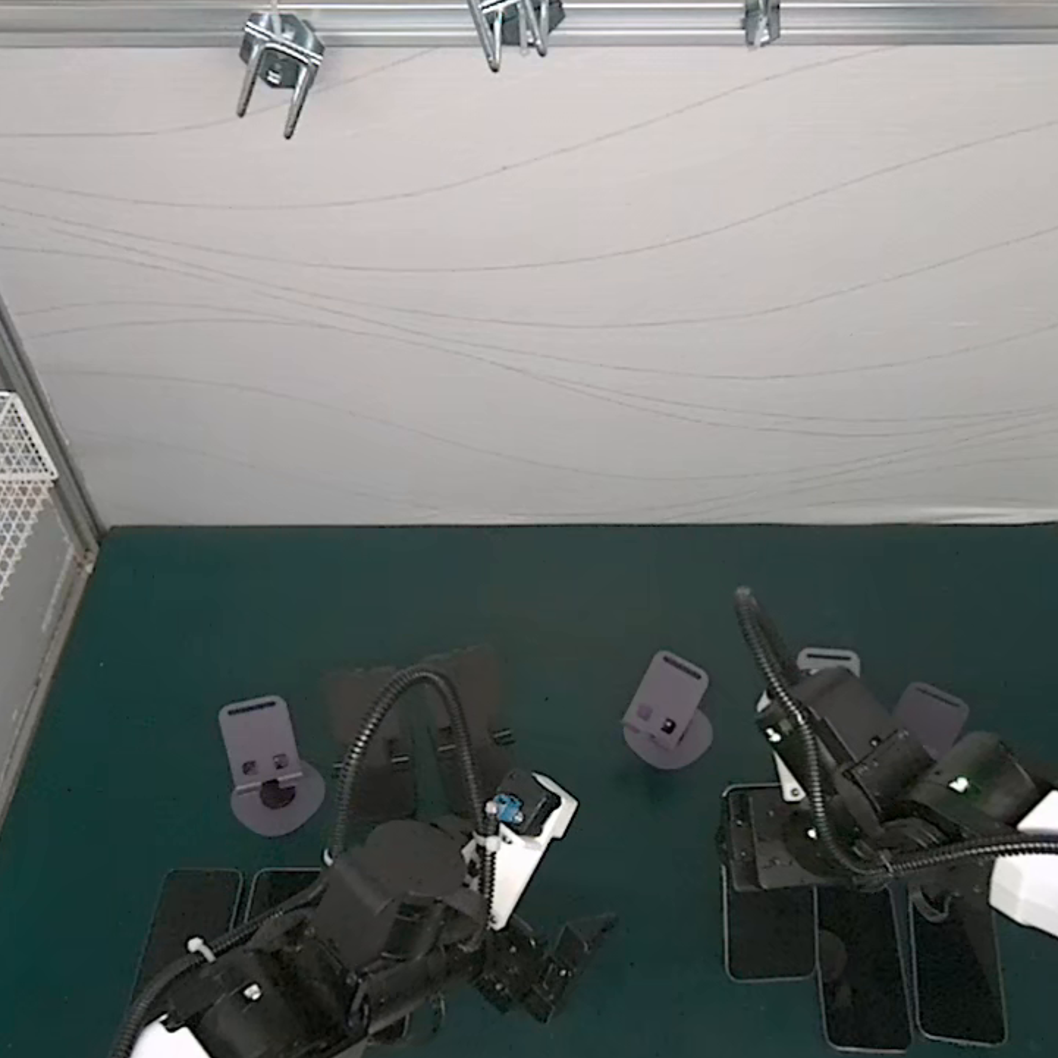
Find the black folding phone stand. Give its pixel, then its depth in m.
(366, 708), 0.957 m
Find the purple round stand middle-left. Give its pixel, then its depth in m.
(272, 782), 0.969 m
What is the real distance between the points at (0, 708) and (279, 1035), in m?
0.719
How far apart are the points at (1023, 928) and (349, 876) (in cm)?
34.6
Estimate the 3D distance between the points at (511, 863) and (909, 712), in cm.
47.6
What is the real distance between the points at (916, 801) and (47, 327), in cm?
93.5
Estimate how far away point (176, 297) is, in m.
1.031
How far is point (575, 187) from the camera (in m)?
0.943
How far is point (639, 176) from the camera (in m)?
0.939
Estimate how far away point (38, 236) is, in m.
0.985
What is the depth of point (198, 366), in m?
1.104
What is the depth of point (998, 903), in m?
0.558
